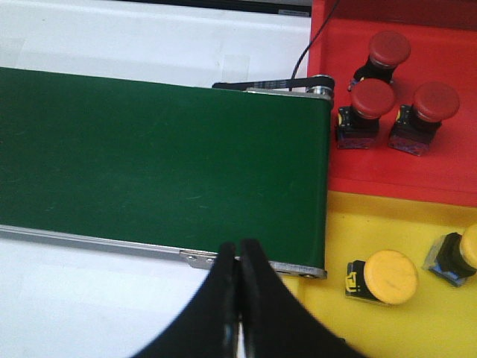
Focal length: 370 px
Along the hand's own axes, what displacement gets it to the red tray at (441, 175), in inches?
Measured from the fingertips in the gripper's own frame, the red tray at (441, 175) lies 7.9in right, 2.5in down and 9.8in forward.
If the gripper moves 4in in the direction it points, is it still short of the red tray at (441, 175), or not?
Yes
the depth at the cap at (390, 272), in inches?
It's about 10.4in away.
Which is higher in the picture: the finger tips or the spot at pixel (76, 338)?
In the picture, the finger tips appear higher than the spot at pixel (76, 338).
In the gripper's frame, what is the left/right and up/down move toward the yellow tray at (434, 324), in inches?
The sideways and vertical offset from the gripper's axis to the yellow tray at (434, 324) is 6.6in right and 6.5in down.
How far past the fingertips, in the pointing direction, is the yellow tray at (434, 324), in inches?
I'd say 6.1in.
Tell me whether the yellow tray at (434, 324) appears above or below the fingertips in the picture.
In the picture, the yellow tray at (434, 324) is below the fingertips.
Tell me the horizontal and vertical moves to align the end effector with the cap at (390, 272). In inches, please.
Needs 4.2in right and 3.5in down to point at the cap at (390, 272).
